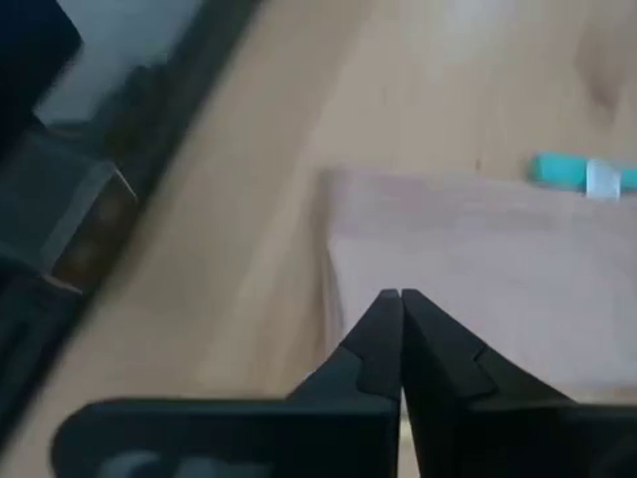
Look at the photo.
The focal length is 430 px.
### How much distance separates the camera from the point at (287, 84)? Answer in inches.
8.6in

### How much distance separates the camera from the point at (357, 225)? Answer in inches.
8.5in

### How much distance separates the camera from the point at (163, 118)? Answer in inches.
7.6in

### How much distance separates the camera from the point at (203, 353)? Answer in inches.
7.4in

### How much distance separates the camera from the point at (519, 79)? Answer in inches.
10.3in

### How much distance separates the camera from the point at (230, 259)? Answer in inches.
7.8in

